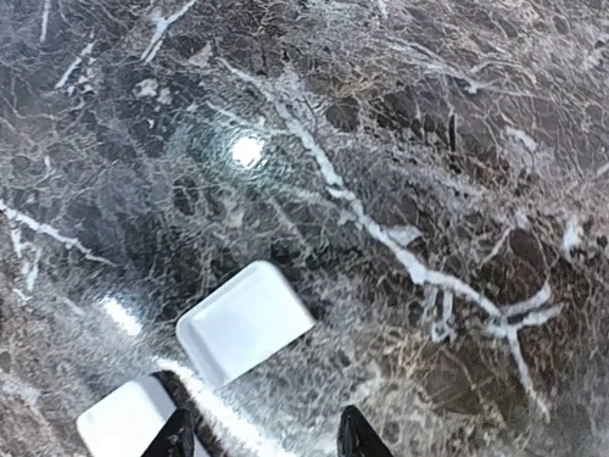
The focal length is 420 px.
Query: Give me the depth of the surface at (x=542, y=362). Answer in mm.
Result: 151 millimetres
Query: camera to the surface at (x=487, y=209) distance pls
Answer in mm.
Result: 164 millimetres
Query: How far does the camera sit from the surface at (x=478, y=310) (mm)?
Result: 161 millimetres
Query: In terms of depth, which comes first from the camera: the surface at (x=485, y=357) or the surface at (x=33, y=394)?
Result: the surface at (x=485, y=357)
